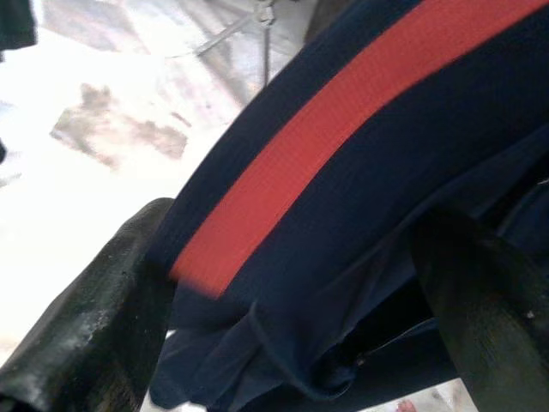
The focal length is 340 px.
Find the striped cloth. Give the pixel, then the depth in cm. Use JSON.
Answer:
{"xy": [326, 171], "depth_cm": 6.7}

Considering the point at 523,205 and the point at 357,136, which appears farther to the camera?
the point at 523,205

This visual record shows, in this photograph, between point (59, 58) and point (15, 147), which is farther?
point (59, 58)

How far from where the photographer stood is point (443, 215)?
3.37 inches

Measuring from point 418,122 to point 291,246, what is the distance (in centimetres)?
3.6

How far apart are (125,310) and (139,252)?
11 millimetres

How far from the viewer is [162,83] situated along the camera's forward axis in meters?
0.979

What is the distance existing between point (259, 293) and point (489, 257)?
4.9 centimetres

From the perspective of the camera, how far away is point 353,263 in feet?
0.311

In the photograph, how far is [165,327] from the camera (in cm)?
7.5

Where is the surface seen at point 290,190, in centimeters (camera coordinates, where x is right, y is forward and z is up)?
(0.3, 6.4, 0.3)

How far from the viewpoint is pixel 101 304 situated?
0.057 metres

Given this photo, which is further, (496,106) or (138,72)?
(138,72)

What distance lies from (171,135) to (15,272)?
1.512 feet

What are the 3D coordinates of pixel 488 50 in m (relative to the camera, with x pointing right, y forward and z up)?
(0.040, 0.064, 0.029)

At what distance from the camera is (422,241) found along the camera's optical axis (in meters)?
0.087

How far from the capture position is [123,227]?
0.074 m

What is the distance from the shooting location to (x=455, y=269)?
76mm
